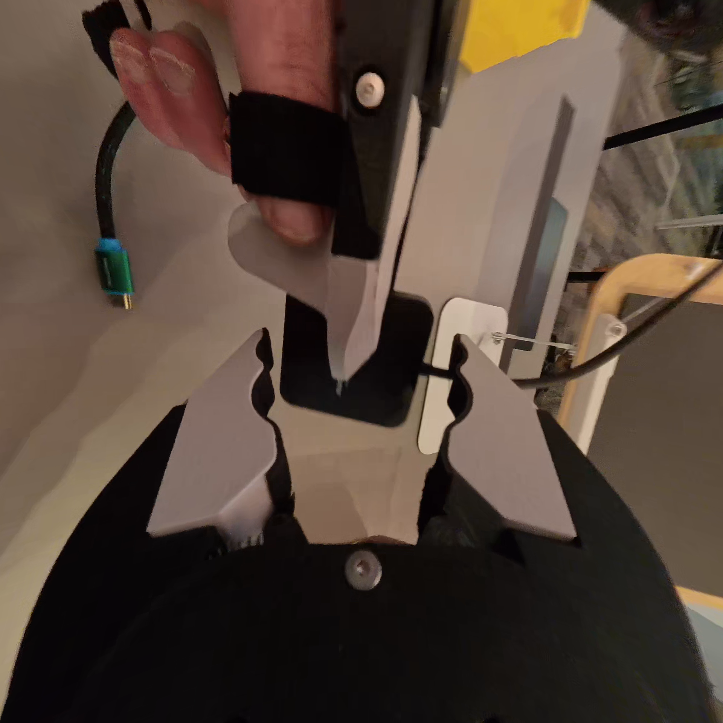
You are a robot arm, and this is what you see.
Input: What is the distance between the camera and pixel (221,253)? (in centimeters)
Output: 23.4
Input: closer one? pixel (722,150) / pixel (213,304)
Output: pixel (213,304)
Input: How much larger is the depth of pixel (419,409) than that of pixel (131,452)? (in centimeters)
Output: 19.2
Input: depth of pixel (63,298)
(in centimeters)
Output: 18.8
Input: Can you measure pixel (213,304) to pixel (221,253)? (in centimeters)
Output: 4.0
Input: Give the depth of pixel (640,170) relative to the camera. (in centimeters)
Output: 250.8
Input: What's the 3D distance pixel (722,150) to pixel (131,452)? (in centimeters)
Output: 627.5
